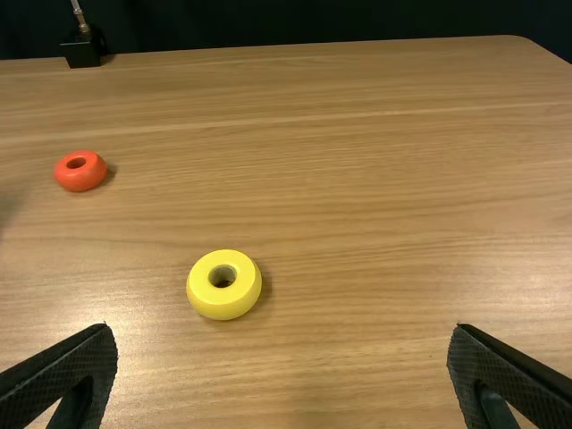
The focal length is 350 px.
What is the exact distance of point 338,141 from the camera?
14.40 inches

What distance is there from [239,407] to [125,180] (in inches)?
9.16

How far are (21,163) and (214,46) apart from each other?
40.4 cm

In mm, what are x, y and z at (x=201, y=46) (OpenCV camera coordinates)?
(-143, -309, 625)

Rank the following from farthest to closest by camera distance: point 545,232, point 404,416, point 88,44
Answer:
1. point 88,44
2. point 545,232
3. point 404,416

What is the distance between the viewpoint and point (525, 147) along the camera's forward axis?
355 millimetres

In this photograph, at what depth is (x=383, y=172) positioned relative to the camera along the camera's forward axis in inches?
12.96

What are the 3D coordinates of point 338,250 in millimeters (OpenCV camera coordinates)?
(44, 26, 264)

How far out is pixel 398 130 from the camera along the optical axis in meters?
0.380

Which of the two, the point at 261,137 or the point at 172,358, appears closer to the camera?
the point at 172,358

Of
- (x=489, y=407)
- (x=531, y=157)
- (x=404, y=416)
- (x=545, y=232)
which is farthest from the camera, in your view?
(x=531, y=157)

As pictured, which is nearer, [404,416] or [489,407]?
[489,407]

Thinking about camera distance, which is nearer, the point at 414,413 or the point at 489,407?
the point at 489,407

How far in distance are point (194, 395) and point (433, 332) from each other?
149 millimetres

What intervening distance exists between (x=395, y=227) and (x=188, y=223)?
16.9cm

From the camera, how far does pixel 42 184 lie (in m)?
0.325

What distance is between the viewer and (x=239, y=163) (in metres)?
0.343

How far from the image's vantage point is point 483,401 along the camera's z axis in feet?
0.264

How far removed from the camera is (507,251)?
0.261 meters

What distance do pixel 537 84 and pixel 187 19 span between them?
548 millimetres

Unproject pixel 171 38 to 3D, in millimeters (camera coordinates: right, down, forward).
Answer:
(-195, -316, 614)

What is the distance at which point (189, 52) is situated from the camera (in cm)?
54.7

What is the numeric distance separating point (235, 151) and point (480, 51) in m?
0.442
